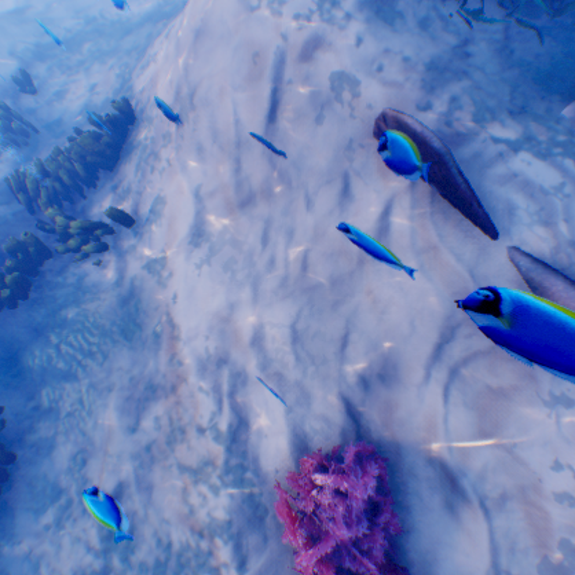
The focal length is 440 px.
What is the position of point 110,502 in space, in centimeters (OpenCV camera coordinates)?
(-142, 175, 360)

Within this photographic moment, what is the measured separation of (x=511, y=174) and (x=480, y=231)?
31.3 inches

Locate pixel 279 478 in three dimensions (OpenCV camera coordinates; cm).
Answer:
(-8, 216, 492)

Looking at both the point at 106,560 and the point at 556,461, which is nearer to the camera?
the point at 556,461

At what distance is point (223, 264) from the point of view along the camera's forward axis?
20.0ft

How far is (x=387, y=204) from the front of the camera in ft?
17.1

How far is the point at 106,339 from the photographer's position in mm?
6617

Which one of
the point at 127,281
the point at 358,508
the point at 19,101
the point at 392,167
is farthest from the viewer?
the point at 19,101

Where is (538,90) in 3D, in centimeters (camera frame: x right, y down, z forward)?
(312, -244, 536)

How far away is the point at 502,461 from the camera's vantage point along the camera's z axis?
436cm

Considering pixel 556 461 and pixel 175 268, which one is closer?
pixel 556 461

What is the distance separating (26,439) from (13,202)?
447 cm

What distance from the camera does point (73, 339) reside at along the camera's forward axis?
685 cm

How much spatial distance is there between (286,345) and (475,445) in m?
2.34

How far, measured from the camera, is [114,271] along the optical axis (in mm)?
7187

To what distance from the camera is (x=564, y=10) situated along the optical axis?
221 inches

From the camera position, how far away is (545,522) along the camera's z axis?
13.6ft

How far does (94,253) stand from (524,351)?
24.0 ft

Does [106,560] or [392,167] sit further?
[106,560]

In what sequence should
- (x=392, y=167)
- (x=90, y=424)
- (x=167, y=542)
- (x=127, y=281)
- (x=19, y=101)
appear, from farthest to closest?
(x=19, y=101) → (x=127, y=281) → (x=90, y=424) → (x=167, y=542) → (x=392, y=167)

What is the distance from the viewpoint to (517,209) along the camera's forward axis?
15.8 feet

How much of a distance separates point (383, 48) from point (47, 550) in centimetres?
775

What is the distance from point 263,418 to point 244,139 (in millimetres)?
3741
